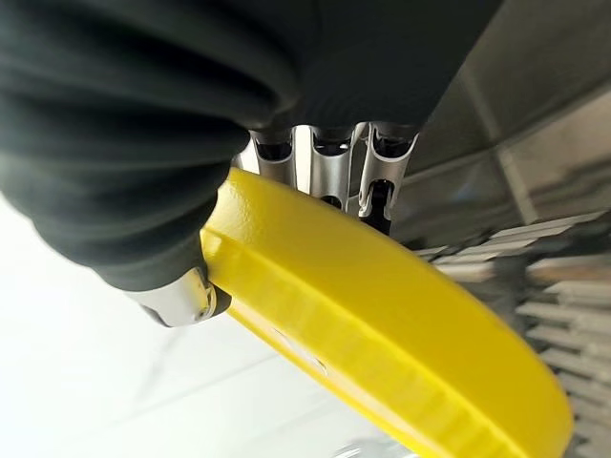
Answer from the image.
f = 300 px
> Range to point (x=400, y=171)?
13.8 cm
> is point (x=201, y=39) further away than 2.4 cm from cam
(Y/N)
Y
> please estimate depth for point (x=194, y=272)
8.9 cm
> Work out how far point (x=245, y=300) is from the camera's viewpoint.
10.4 cm
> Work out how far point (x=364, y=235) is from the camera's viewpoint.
9.5 cm
